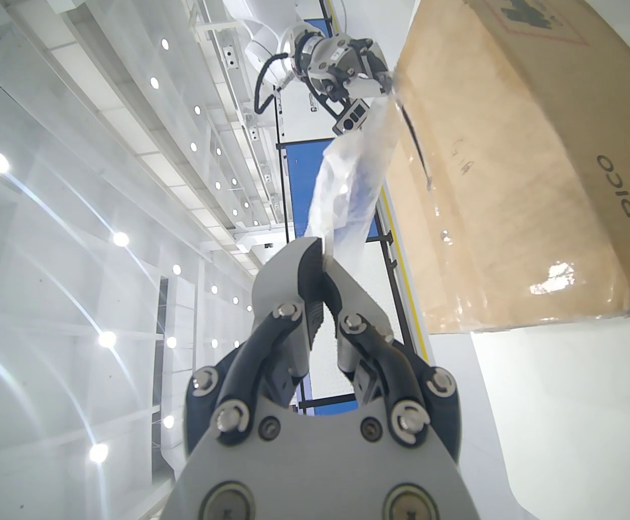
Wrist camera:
which is nearer, the faint handwritten scrawl at column 466, row 167 or the surface at column 90, row 474
the faint handwritten scrawl at column 466, row 167
Work out how far the surface at column 105, row 489 is from the camera's viewpoint. Report lengths in feet. Round it.
12 feet
How far is the surface at column 90, row 474 located from the faint handwritten scrawl at column 466, row 167 in feet? Round it.
19 feet
closer one? the surface at column 204, row 213 / the surface at column 106, row 492
the surface at column 106, row 492
Work out how far the surface at column 200, row 93 is from the camera's viewpoint. Report lengths in feet. Round it.
20 feet
